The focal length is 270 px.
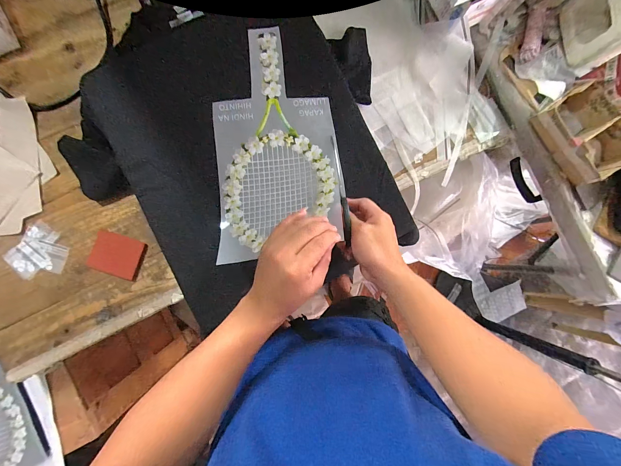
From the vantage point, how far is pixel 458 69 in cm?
58.5

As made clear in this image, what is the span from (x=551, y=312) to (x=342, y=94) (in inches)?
60.37

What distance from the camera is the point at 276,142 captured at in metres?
0.442

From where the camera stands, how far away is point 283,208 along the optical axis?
411mm

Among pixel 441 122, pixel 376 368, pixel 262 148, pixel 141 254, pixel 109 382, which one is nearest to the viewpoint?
pixel 376 368

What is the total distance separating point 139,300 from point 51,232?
0.222 m

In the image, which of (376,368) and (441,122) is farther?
(441,122)

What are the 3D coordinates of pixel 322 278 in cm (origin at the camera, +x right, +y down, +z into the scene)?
(1.6, 5.6, 33.4)

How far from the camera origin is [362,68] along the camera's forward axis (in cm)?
57.0

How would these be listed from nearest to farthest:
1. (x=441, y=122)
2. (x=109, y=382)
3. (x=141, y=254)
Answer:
1. (x=141, y=254)
2. (x=441, y=122)
3. (x=109, y=382)

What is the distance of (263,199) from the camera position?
42.3 cm

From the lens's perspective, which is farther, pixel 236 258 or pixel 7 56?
pixel 7 56

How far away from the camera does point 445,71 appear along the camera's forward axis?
58.4cm

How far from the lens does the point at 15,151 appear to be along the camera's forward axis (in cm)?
52.9

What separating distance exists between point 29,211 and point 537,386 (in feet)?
2.754

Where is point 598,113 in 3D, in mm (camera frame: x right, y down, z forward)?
(581, -241, 543)

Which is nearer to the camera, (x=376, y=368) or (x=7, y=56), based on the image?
(x=376, y=368)

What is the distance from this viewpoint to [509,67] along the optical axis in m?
0.580

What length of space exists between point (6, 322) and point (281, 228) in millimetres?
602

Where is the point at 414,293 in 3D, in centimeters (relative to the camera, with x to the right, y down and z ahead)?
(12.4, 7.3, 32.1)

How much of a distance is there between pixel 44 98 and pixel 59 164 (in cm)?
13.6

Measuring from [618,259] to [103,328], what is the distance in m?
1.084

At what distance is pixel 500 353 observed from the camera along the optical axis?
28.5 cm
